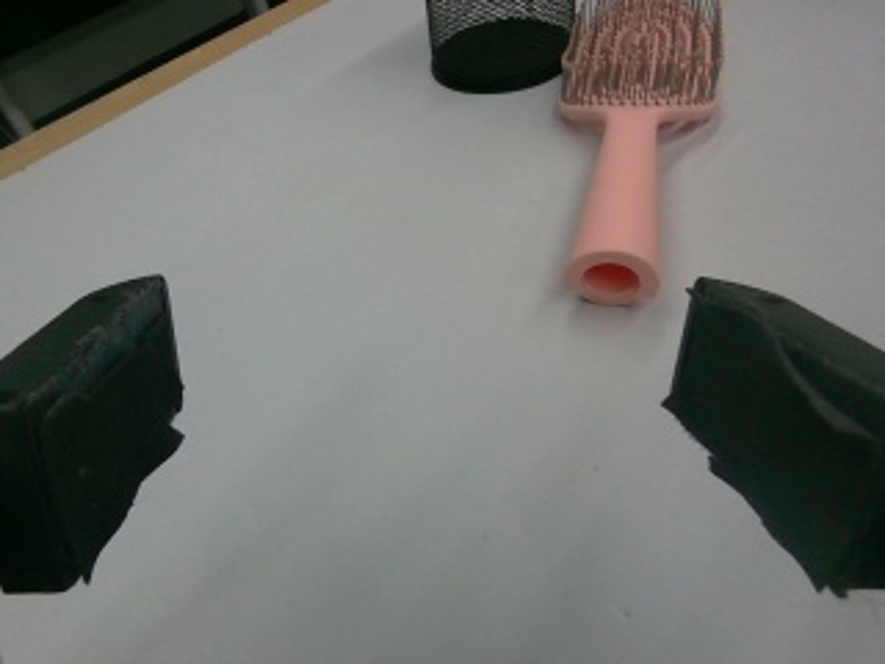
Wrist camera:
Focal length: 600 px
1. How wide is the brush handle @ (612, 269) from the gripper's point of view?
2.5 cm.
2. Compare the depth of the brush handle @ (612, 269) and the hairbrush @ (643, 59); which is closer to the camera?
The brush handle.
